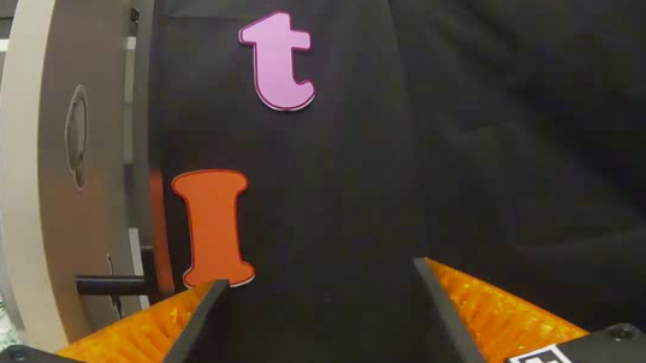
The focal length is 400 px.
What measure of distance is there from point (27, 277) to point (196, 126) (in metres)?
0.820

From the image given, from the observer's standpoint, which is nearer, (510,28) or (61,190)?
(61,190)

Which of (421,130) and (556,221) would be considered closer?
(556,221)

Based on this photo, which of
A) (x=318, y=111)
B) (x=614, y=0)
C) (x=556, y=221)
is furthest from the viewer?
(x=318, y=111)

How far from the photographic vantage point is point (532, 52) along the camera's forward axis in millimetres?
794

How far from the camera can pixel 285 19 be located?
95.8cm

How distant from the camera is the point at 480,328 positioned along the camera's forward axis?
10.5cm

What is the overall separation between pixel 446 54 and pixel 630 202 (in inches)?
27.64

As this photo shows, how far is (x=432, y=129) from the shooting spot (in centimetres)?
106.7

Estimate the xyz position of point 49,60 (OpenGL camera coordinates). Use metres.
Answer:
(-0.104, 0.046, -0.112)

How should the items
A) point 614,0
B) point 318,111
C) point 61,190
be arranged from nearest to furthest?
point 61,190 < point 614,0 < point 318,111

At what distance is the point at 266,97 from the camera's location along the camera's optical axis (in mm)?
926

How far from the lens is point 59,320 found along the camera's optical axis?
107 mm

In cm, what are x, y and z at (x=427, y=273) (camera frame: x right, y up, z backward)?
(4.2, -4.3, -14.8)

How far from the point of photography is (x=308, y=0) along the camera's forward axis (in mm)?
1003

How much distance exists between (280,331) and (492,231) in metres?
0.618

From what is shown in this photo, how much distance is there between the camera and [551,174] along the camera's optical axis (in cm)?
80.8

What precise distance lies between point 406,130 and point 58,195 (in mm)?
1016

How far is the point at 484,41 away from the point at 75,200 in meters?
1.036

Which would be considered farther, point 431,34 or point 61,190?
point 431,34

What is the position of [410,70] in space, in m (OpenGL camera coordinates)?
(0.278, 0.384, -1.127)

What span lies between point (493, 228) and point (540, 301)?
261mm

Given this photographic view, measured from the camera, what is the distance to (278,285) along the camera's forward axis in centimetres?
94.3
